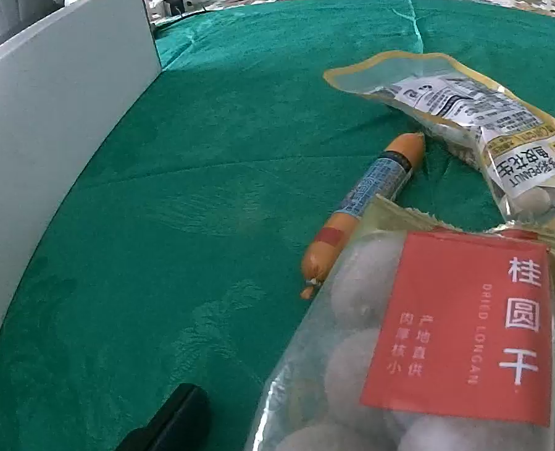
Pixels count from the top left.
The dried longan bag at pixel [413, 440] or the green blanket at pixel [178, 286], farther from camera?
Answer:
green blanket
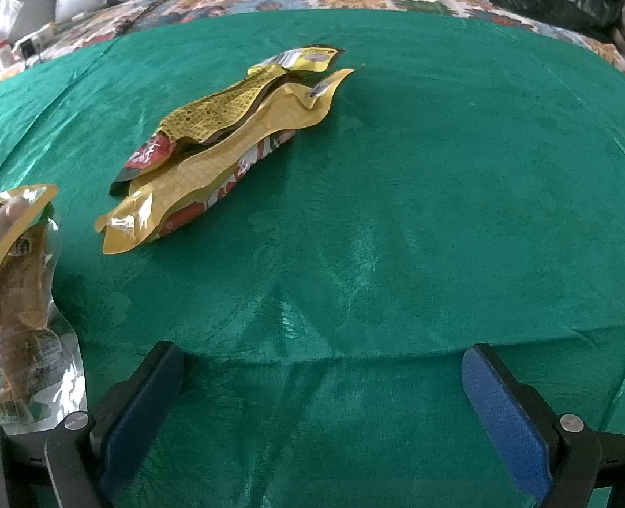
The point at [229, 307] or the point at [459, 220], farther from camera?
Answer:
point at [459, 220]
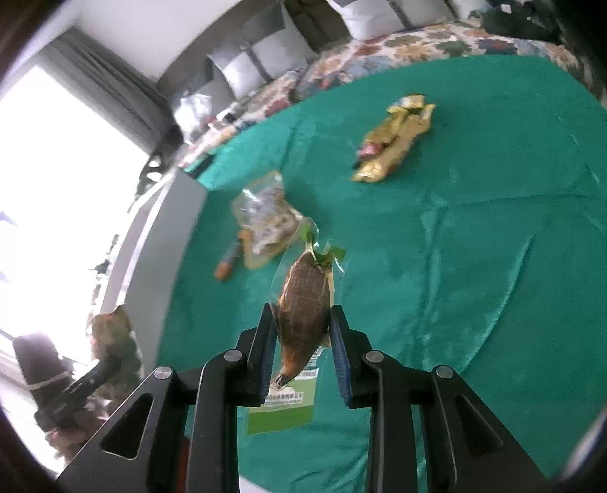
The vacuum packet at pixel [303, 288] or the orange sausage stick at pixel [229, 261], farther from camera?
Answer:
orange sausage stick
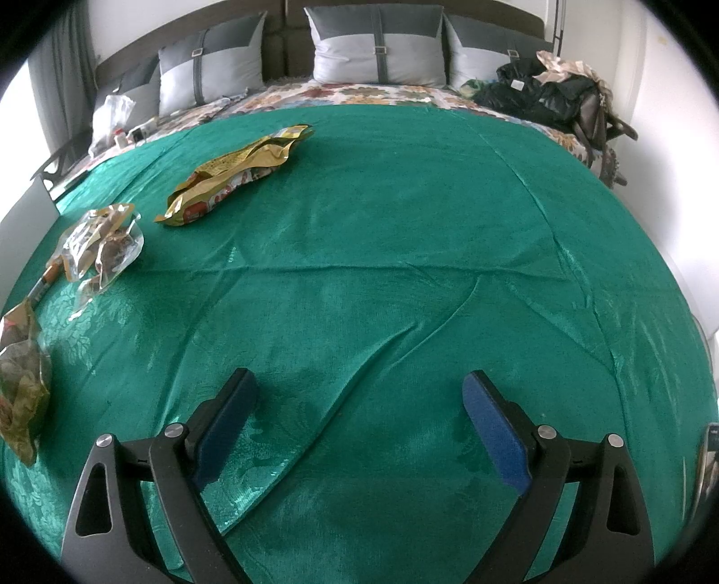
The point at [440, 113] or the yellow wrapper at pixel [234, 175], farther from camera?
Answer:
point at [440, 113]
